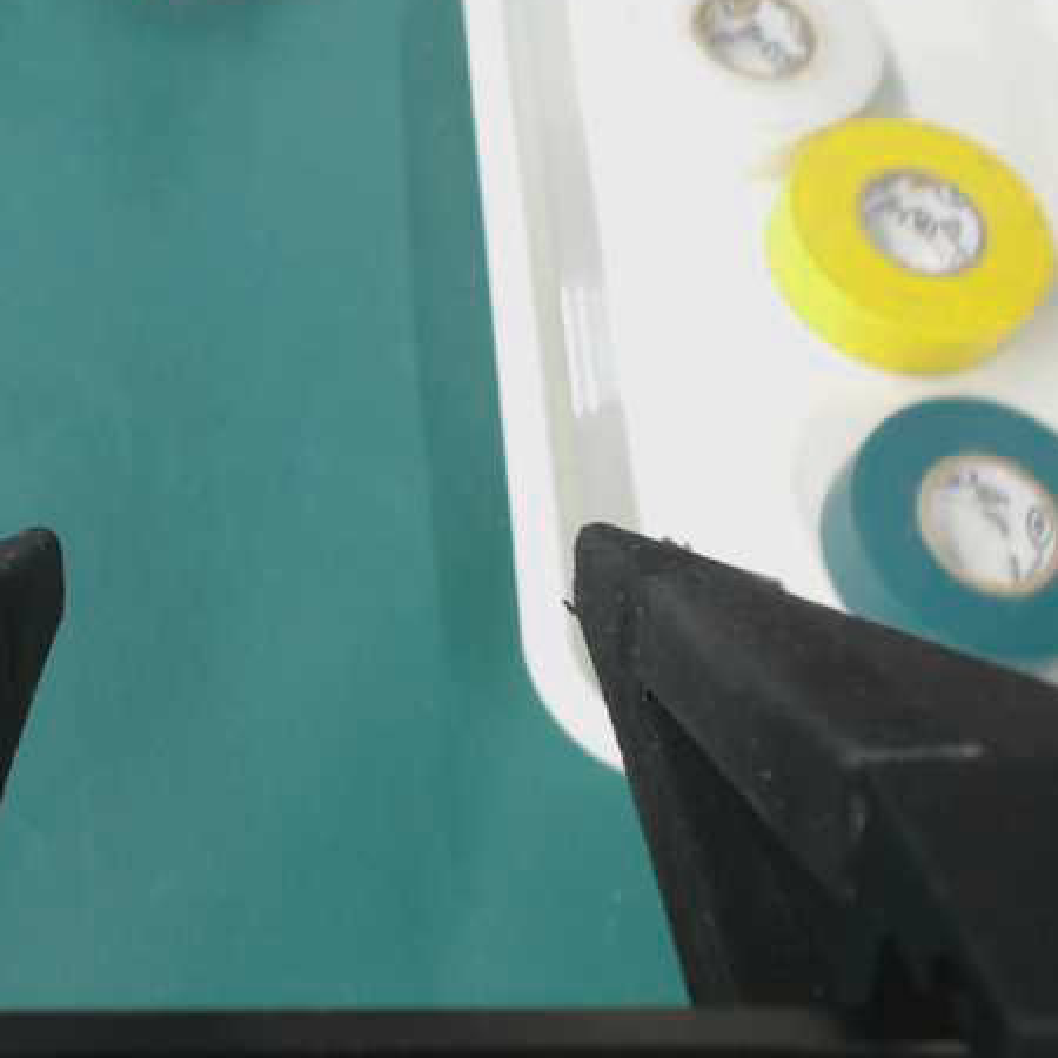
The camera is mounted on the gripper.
gripper aperture needed for the yellow tape located at (913, 257)?

71 mm.

Any idea how far the yellow tape located at (913, 257) is from the teal tape located at (965, 464)?

64 mm.

